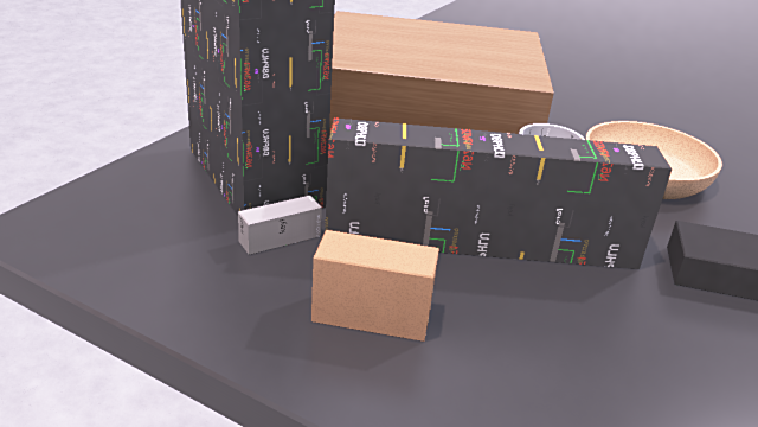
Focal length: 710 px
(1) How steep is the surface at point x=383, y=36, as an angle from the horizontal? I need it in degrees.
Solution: 0°
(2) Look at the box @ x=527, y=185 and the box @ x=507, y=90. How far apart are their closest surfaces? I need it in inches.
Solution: 4.3 inches
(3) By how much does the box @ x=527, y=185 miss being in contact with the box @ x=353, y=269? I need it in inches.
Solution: 2.1 inches
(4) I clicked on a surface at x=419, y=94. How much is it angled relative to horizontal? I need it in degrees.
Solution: 90°
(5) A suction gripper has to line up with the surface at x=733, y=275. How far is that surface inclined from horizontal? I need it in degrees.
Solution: 90°
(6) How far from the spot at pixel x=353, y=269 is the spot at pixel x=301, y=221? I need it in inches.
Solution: 3.9 inches
